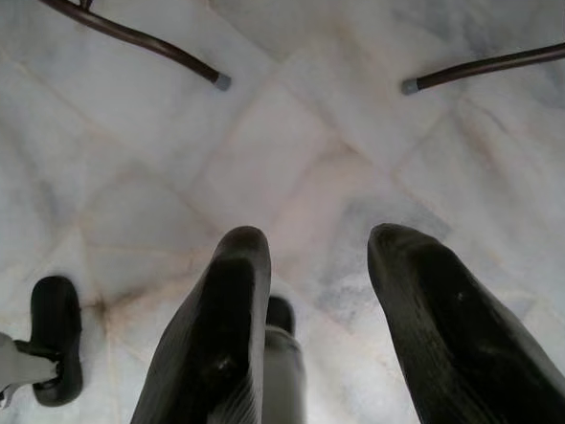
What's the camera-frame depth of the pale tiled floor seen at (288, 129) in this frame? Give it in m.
About 0.666 meters.

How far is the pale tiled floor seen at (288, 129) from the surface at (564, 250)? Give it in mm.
Around 515 millimeters.

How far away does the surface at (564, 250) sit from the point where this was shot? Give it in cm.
Roughly 66.4 centimeters.

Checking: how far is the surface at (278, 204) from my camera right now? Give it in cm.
Depth: 65.1 centimeters.

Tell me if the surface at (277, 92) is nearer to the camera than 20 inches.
no

